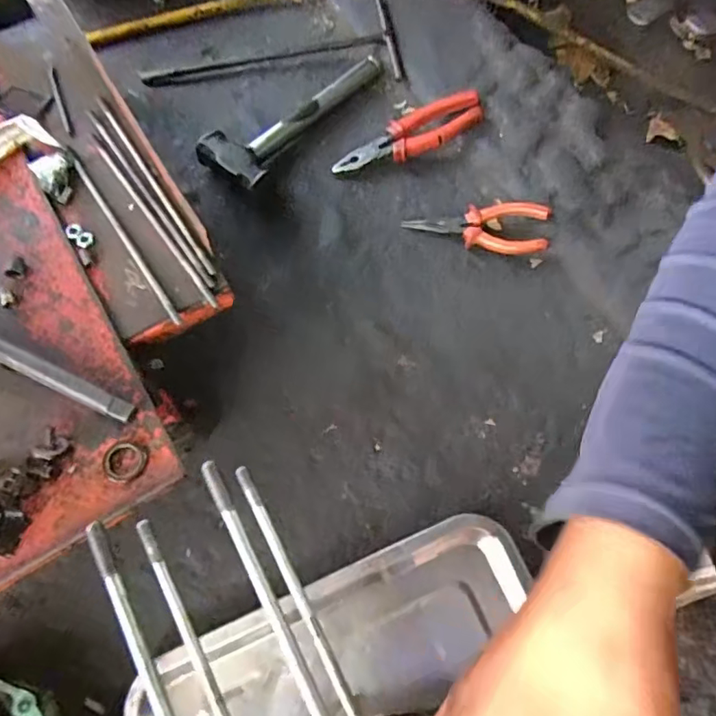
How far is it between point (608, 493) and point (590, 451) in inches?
1.00

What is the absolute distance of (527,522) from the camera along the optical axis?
50.1cm

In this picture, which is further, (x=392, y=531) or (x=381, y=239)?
(x=381, y=239)

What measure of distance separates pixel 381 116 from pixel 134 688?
25.03 inches

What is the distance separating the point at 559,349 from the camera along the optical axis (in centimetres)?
56.4

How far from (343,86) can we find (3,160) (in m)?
0.410

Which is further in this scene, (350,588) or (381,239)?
(381,239)

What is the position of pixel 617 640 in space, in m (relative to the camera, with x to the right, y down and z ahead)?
(0.084, 0.092, 0.176)

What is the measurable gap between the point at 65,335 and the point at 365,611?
32.6 cm

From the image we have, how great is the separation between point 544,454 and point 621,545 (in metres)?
0.344

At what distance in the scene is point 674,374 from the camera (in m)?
0.223

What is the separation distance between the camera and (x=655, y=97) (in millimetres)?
898

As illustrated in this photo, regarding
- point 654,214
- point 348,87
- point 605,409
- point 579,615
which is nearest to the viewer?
point 579,615

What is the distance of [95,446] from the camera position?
364 mm

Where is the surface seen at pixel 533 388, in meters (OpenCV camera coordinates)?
(0.179, 0.031, 0.550)

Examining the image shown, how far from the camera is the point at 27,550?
1.106ft

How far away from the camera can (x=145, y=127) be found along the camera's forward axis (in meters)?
0.660

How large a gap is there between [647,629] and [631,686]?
0.058 ft

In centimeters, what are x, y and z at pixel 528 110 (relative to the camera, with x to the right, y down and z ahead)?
(20.3, -29.4, 63.6)

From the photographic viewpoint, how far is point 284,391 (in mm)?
553

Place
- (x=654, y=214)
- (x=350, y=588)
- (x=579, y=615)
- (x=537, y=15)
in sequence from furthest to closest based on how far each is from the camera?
(x=537, y=15)
(x=654, y=214)
(x=350, y=588)
(x=579, y=615)

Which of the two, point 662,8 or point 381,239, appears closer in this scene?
point 381,239

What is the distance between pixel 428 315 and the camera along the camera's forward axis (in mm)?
590
